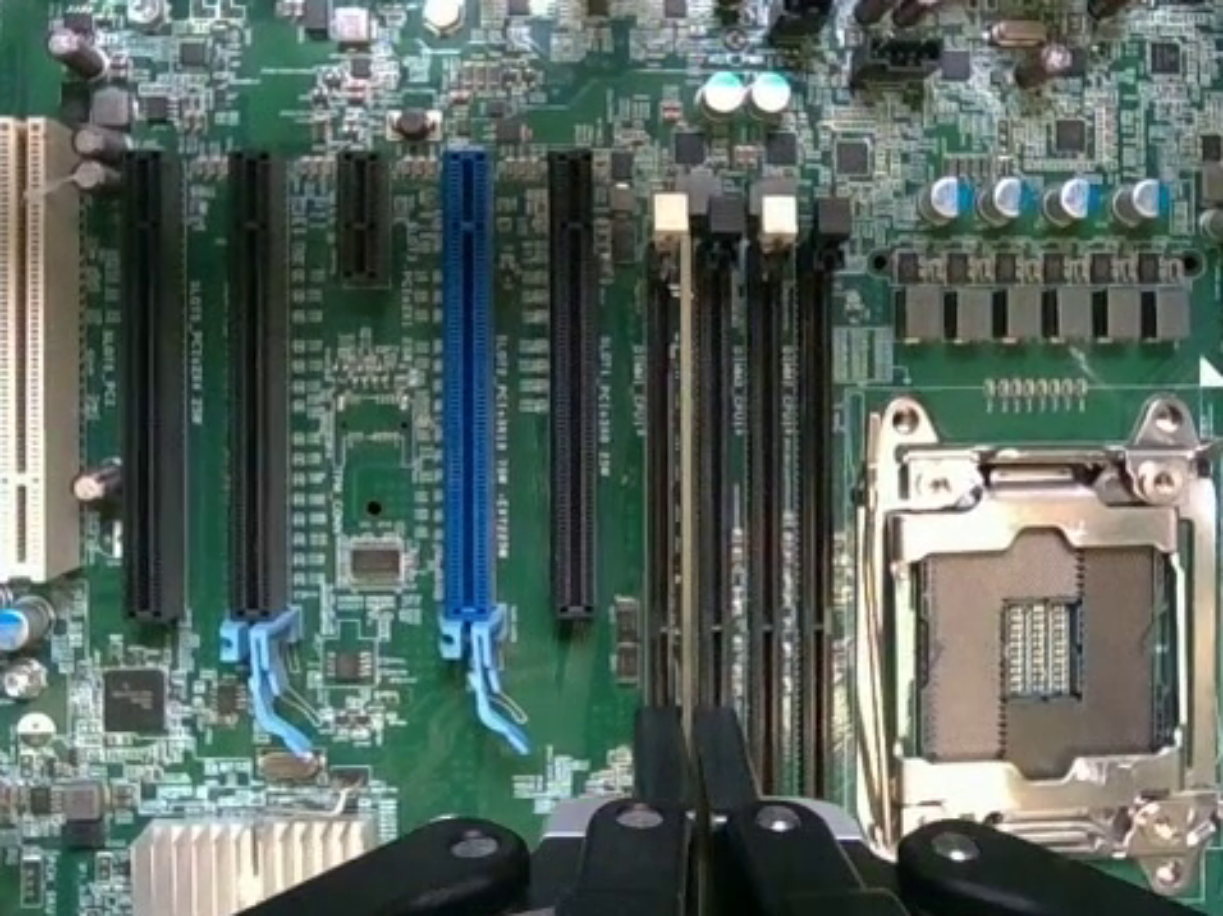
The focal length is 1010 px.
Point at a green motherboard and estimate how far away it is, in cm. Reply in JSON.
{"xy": [1032, 328], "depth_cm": 20.2}
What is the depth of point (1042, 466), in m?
0.206
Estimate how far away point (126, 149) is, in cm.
19.7
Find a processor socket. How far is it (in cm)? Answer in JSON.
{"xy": [1037, 579], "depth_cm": 20.6}
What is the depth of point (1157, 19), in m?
0.211
